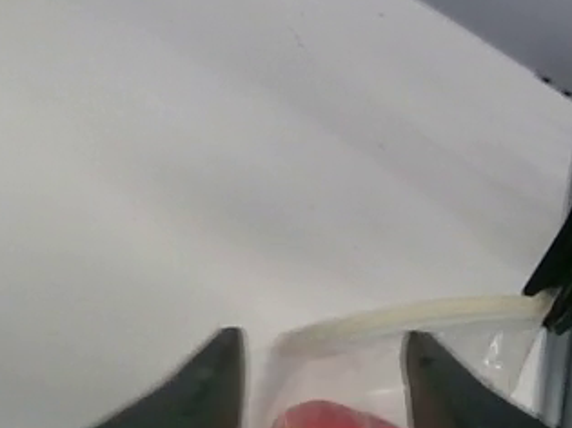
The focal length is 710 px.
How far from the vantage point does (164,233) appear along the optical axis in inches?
18.93

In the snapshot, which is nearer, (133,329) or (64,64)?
(133,329)

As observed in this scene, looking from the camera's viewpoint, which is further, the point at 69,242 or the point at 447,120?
the point at 447,120

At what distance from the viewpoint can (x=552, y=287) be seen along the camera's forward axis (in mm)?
261

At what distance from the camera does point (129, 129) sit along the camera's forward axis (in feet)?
1.71

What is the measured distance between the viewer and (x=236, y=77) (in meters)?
0.60

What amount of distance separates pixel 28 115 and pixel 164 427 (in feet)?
1.46

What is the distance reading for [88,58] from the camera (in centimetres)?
54.7

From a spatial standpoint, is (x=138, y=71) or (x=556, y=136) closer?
(x=138, y=71)

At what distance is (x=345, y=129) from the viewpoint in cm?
60.9

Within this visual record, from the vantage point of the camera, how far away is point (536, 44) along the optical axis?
831 millimetres

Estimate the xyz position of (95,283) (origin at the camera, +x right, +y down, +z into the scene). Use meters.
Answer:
(-0.116, 0.043, 0.441)

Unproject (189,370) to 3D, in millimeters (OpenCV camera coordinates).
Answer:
(-16, 26, 117)

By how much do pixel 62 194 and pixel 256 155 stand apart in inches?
5.98

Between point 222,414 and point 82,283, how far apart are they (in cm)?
34.8

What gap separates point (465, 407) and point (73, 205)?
405mm

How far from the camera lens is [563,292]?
0.25 m
